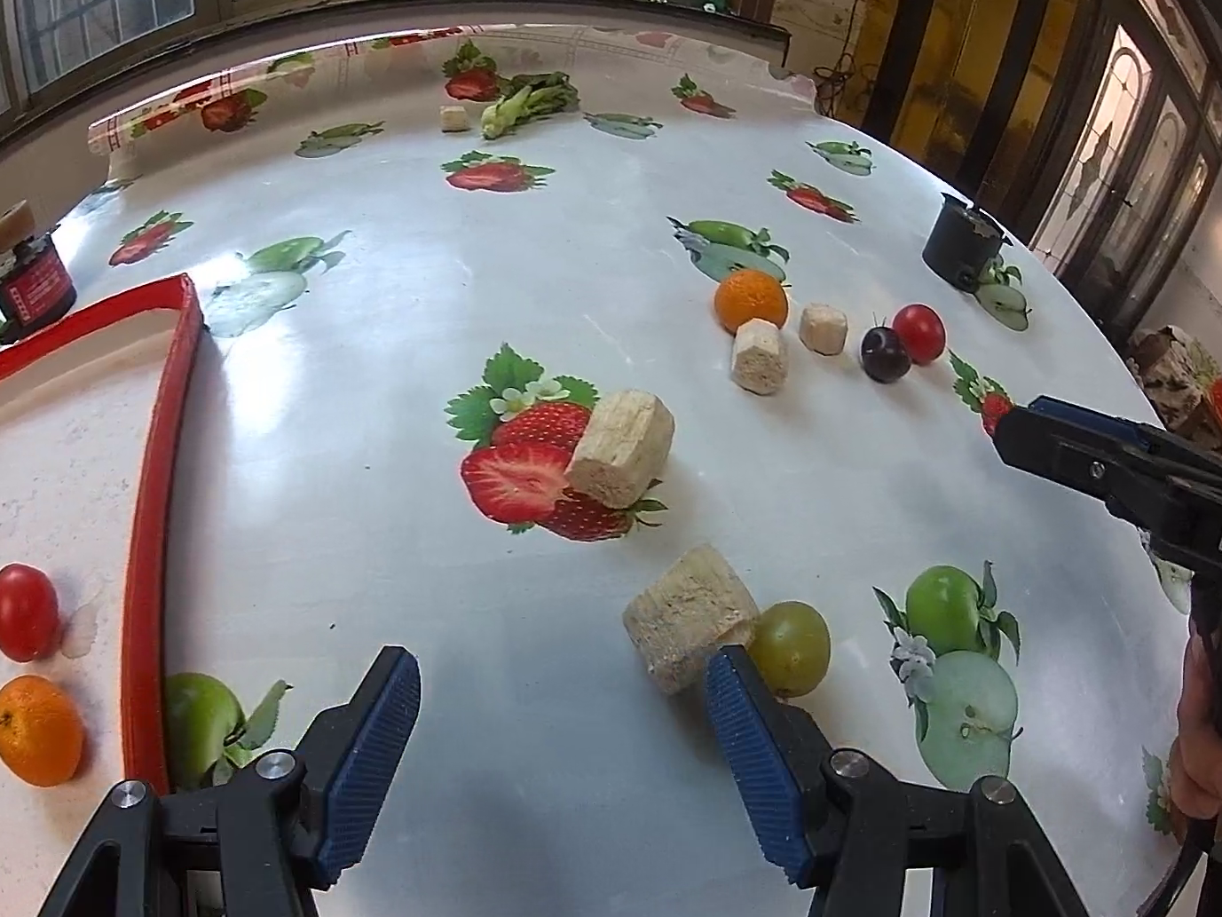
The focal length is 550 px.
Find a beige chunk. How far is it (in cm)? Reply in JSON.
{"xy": [689, 617], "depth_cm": 13.0}
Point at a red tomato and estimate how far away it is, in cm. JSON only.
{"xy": [920, 333], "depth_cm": 23.7}
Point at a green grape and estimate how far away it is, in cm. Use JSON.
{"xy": [790, 637], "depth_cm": 13.7}
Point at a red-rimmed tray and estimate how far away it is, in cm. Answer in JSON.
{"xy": [155, 464], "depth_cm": 15.0}
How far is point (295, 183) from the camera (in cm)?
32.3
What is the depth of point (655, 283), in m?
0.260
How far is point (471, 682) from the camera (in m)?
0.146
